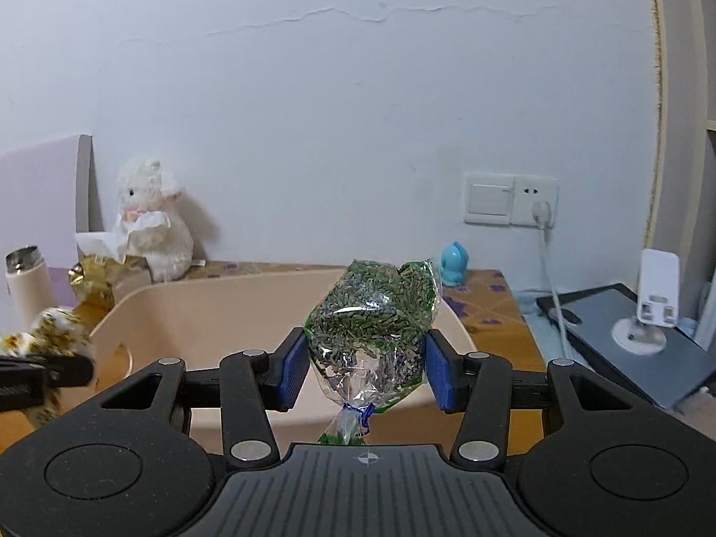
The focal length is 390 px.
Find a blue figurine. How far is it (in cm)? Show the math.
Pixel: (454, 263)
Edge pixels: (449, 287), (457, 242)
Size in pixels = √((457 − 449)² + (287 − 242)²) = 46 px
Actual size ≈ 7.5 cm
Depth = focal length × actual size ÷ size in pixels = 390 × 7.5 ÷ 46 = 63.6 cm
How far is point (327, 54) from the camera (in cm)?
58.5
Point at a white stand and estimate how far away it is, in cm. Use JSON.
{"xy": [644, 336], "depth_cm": 48.5}
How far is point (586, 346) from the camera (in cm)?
50.5
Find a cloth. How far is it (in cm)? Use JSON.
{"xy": [58, 339], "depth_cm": 16.2}
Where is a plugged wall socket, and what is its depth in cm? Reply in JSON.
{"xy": [534, 202], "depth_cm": 63.8}
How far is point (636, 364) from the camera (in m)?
0.442
